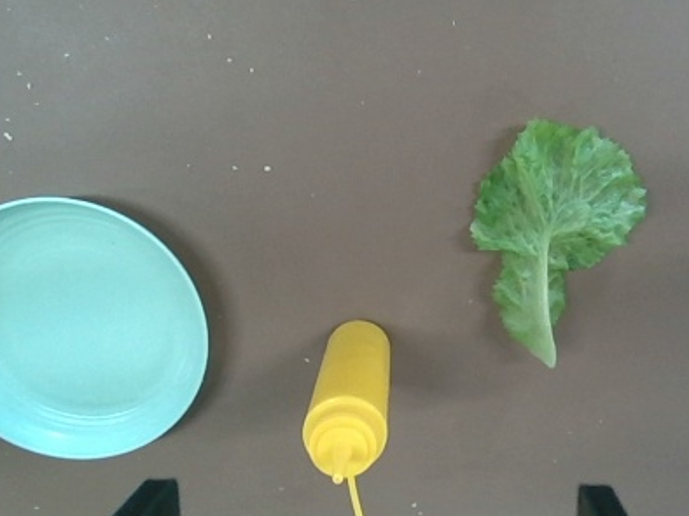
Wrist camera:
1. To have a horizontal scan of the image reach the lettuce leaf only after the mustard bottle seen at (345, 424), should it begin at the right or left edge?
left
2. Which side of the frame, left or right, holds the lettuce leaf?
right
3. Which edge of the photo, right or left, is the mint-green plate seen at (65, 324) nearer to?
left
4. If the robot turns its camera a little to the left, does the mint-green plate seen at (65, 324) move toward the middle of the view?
yes
